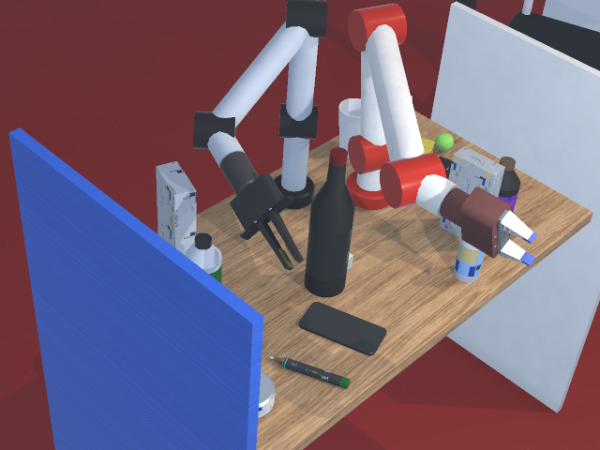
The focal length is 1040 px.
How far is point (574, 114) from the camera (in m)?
2.260
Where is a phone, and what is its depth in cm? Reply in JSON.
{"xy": [343, 328], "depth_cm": 182.5}
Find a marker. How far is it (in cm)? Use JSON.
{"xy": [313, 371], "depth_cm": 173.5}
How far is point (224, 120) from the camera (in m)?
1.790
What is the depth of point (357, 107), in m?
2.199
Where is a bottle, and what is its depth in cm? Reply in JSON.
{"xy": [330, 232], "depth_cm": 179.0}
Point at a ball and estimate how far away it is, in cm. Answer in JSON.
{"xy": [444, 142], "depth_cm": 223.2}
